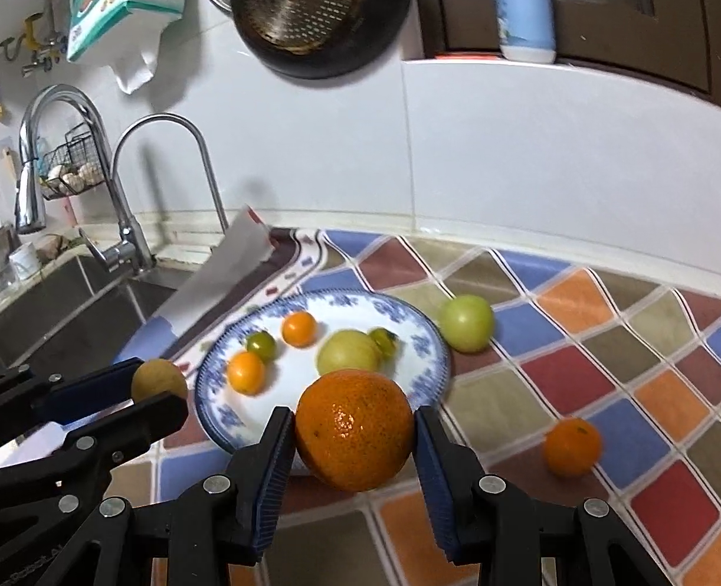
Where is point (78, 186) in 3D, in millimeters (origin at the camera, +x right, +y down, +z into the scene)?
(-601, -241, 584)

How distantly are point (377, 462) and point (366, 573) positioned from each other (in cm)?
12.4

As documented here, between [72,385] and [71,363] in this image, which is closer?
[72,385]

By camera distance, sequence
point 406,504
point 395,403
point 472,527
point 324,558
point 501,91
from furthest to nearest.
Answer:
point 501,91 → point 406,504 → point 324,558 → point 395,403 → point 472,527

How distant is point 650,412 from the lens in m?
0.218

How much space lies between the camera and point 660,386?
0.235 metres

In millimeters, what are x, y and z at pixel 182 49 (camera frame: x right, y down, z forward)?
(-266, -378, 416)

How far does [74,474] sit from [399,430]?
0.343ft

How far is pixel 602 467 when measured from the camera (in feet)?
0.629

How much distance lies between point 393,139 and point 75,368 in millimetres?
508

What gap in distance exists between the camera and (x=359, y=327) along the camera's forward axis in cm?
34.8

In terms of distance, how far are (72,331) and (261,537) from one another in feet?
1.970

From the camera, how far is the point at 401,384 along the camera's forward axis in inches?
11.01

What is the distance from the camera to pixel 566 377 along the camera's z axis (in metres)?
0.267

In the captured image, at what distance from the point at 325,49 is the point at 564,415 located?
0.408 metres

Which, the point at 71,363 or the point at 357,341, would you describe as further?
the point at 71,363

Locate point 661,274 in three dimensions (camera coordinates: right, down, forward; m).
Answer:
(0.334, -0.027, 0.303)

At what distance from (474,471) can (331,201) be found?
427 mm

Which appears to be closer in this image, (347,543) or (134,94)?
(347,543)

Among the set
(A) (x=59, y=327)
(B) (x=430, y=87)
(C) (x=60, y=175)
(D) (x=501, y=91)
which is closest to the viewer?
(D) (x=501, y=91)

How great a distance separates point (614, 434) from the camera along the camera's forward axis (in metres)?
0.211

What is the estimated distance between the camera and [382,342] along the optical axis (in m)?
0.298

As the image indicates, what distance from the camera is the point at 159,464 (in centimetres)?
23.2
